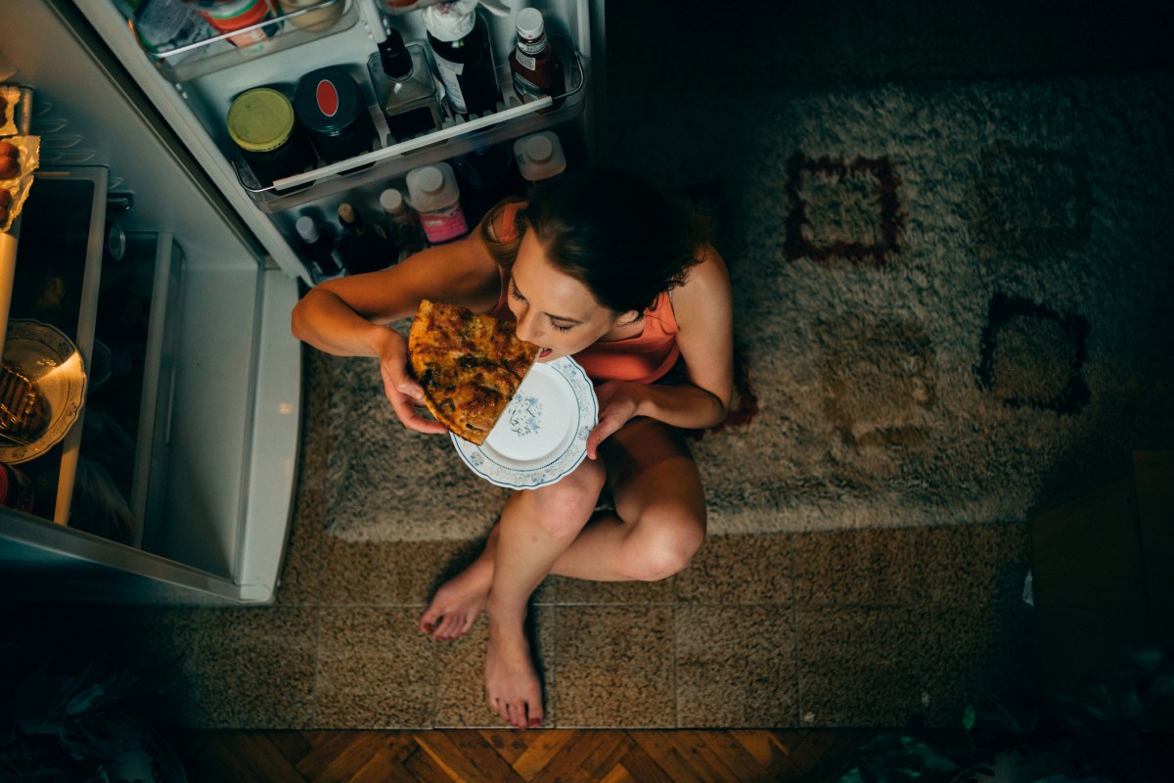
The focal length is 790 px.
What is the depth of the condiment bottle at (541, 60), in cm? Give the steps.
Endpoints: (528, 7), (541, 98)
Real size ≈ 13.7 cm
Size in pixels = √((541 - 528)² + (98 - 7)²) = 92 px
Depth = focal length · real size / size in pixels = 790 · 13.7 / 92 = 117.6 cm
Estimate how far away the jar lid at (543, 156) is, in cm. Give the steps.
Endpoints: (517, 164), (563, 150)
Real size ≈ 8.5 cm
Size in pixels = √((563 - 517)² + (164 - 150)²) = 48 px
Depth = focal length · real size / size in pixels = 790 · 8.5 / 48 = 139.9 cm
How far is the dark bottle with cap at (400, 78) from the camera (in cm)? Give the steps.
Endpoints: (391, 28), (423, 135)
Real size ≈ 16.8 cm
Size in pixels = √((423 - 391)² + (135 - 28)²) = 112 px
Depth = focal length · real size / size in pixels = 790 · 16.8 / 112 = 118.5 cm
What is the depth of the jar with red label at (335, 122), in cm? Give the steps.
Endpoints: (317, 69), (347, 159)
Real size ≈ 14.1 cm
Size in pixels = √((347 - 317)² + (159 - 69)²) = 95 px
Depth = focal length · real size / size in pixels = 790 · 14.1 / 95 = 117.3 cm
